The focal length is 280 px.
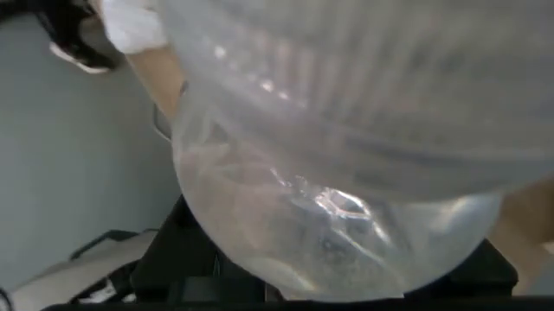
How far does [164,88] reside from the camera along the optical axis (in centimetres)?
51.4

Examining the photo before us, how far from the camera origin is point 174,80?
52.3cm

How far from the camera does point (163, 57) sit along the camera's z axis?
546 mm

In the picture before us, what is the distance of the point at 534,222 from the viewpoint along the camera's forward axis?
1.377 feet

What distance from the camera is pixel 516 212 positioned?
1.393ft
